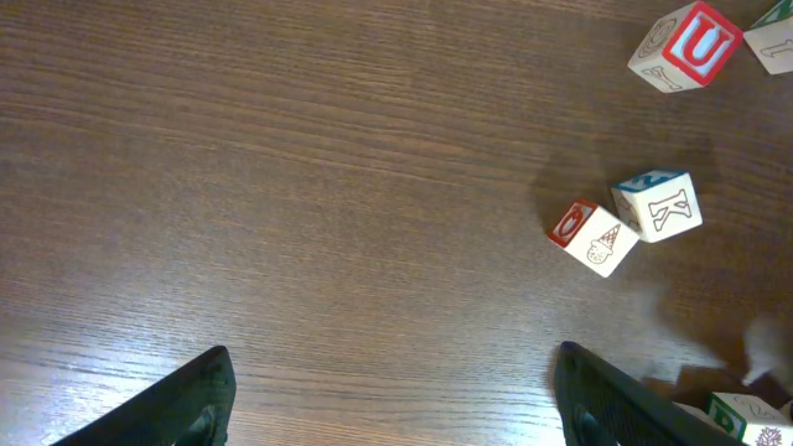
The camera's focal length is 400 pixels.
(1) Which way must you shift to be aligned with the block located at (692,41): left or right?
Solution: Hmm, right.
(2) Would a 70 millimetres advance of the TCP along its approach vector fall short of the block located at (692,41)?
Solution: yep
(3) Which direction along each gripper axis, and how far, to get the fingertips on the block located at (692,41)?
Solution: The gripper should go 147 millimetres to the right, 67 millimetres up and 147 millimetres forward.
